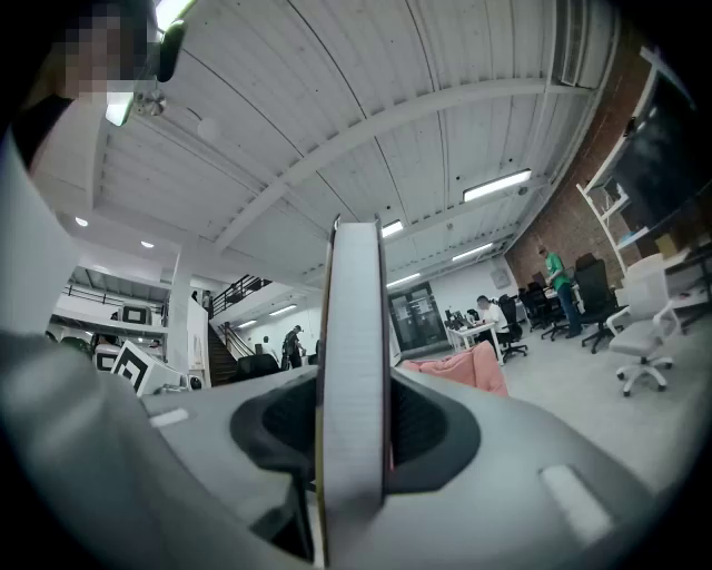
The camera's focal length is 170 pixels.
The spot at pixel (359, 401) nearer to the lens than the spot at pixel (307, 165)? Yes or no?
yes
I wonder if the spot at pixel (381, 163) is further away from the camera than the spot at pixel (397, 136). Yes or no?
yes
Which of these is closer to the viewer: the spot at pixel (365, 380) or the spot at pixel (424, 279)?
the spot at pixel (365, 380)
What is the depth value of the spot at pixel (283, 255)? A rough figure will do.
10 ft
